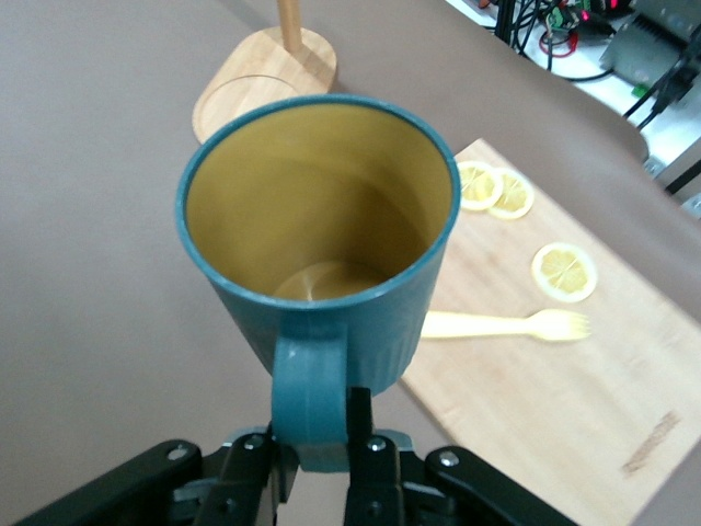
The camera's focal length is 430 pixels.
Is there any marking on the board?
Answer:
Yes, it has a small brown mark near one edge.
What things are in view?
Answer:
Mug, board, lemon slices, fork, wooden object, gripper, cables
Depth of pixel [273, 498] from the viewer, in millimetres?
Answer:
about 112 millimetres
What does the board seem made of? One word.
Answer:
Wood
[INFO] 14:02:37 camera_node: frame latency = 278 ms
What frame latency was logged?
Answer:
278 ms
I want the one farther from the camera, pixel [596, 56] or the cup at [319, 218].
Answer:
pixel [596, 56]
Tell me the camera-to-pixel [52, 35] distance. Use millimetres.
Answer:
about 542 millimetres
